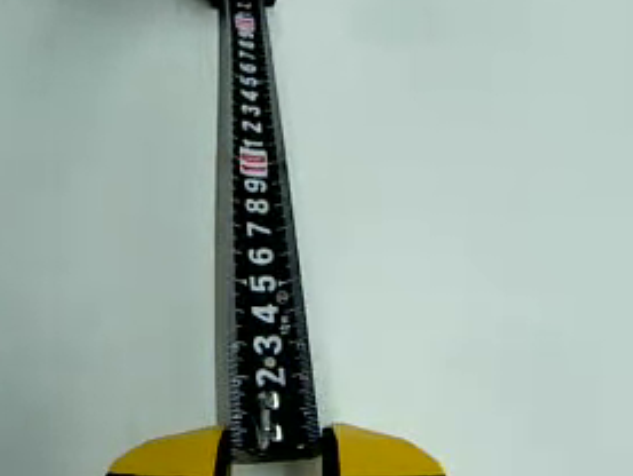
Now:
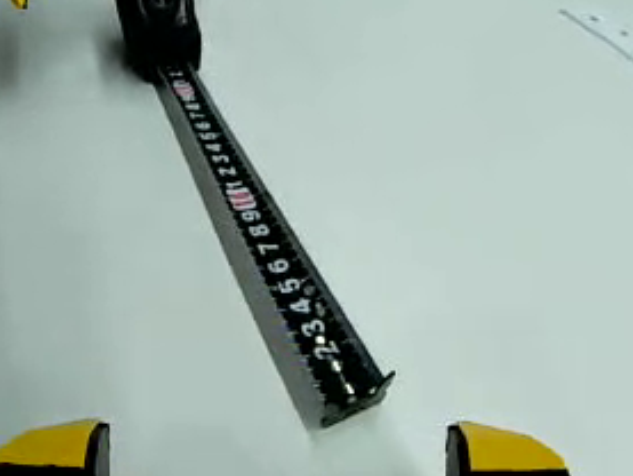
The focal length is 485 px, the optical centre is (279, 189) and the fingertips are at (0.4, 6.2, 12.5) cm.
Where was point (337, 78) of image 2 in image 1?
[421, 56]
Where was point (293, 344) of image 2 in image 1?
[232, 356]
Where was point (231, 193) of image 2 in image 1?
[245, 153]
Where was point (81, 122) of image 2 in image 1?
[130, 37]
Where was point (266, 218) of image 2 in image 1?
[271, 194]
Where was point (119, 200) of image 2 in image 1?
[133, 131]
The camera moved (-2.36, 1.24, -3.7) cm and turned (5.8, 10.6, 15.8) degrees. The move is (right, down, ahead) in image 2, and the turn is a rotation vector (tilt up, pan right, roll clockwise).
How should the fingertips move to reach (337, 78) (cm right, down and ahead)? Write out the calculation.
Same point in image 1: (421, 56)
Lens distortion: too large to triangulate
Estimated depth ~ 29.4 cm
Right of the camera ~ 3.6 cm
Down from the camera ~ -6.9 cm
From the fingertips = (right, down, depth) - fingertips = (3.6, -6.9, 29.4) - (0.4, 6.2, 12.5) = (3.2, -13.1, 16.9) cm
Between the fingers? no
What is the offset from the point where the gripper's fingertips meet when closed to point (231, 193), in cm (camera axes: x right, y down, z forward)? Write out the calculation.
Same point in image 1: (245, 153)
Lens distortion: small
Corrected for the turn = (245, 153) rotated by (-5.8, -10.6, -15.8) degrees = (152, 225)
Shift in x = 152 - 231 = -79 px
Pixels from centre = 152 - 279 = -127 px
Depth = (focal length * move right - pixels from centre * move ahead) / shift = (485 * (-2.36) - (-127) * (-3.7)) / (-79) = (-1144.6 - 469.9) / (-79) = -1614.5 / (-79) = 20.4 cm
Right of the camera = (x - centre x) * depth / focal length = (231 - 279) * 20.4 / 485 = -2.0 cm
Down from the camera = (y - centre y) * depth / focal length = (193 - 189) * 20.4 / 485 = 0.2 cm
From the fingertips = (right, down, depth) - fingertips = (-2.0, 0.2, 20.4) - (0.4, 6.2, 12.5) = (-2.4, -6.0, 7.9) cm
Between the fingers? no
